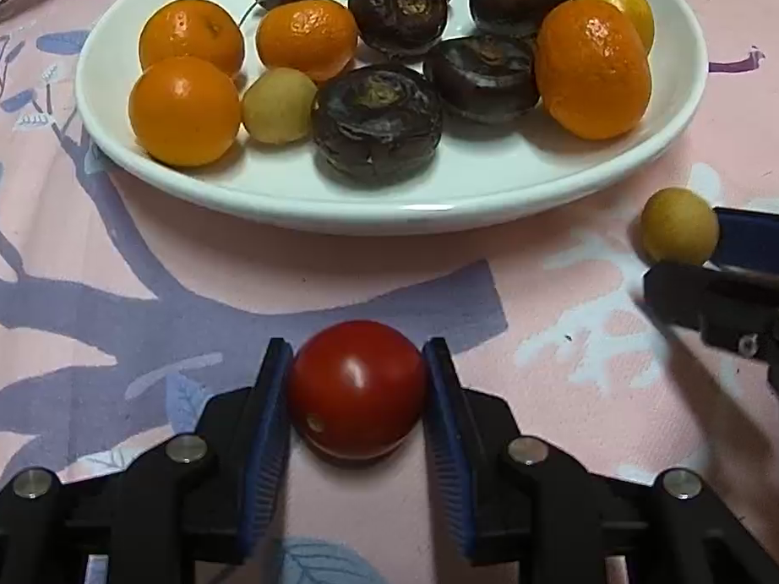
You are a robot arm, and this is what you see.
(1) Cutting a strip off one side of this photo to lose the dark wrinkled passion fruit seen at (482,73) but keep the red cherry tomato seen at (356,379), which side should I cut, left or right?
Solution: right
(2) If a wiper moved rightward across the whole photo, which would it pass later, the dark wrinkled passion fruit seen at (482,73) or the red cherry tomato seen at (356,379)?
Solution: the dark wrinkled passion fruit
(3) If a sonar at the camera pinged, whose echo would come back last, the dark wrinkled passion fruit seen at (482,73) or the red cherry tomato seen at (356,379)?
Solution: the dark wrinkled passion fruit
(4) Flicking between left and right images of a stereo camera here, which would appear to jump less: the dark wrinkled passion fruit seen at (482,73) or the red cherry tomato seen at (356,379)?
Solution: the dark wrinkled passion fruit
